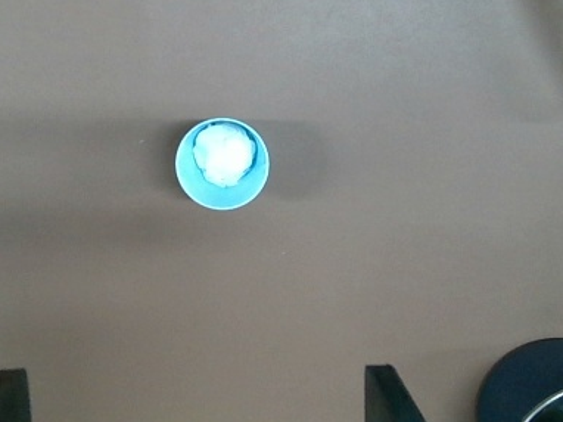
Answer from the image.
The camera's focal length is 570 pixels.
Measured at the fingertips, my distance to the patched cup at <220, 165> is 369 mm.
